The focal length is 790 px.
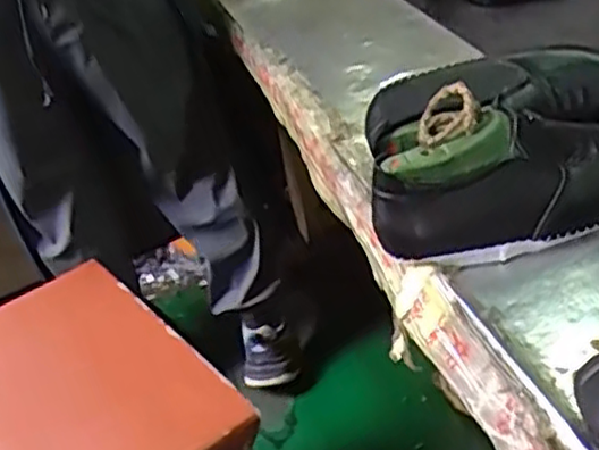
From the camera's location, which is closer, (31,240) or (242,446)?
(242,446)

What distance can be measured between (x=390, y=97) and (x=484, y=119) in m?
0.147

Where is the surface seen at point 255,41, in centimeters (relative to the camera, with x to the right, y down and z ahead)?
(-6.2, -26.1, 113.0)

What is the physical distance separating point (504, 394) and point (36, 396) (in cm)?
54.6

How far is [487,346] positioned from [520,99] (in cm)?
26.0

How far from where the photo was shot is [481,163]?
604mm

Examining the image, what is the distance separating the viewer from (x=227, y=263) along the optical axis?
55.56 inches

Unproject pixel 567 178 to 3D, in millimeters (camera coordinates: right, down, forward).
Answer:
(211, -36, 611)

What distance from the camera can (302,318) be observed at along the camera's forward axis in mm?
1473

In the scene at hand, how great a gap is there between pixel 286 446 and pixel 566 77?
925mm

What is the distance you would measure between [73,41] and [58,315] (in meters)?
0.471

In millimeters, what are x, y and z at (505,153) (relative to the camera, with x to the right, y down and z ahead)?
(159, -55, 603)

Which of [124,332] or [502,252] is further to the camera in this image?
[124,332]

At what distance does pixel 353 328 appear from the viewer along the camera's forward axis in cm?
149.5

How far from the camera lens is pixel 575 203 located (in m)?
0.610

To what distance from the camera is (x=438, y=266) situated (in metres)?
0.612

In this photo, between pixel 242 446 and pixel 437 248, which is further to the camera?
pixel 242 446

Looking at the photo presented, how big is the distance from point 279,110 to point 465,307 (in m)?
0.480

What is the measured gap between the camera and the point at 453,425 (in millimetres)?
1339

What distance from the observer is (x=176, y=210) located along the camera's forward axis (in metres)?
1.384

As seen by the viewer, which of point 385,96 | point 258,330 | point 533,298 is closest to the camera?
point 533,298

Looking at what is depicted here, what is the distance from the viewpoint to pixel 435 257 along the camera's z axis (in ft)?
2.004

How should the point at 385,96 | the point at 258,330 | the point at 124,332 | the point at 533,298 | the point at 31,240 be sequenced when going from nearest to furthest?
the point at 533,298, the point at 385,96, the point at 124,332, the point at 31,240, the point at 258,330
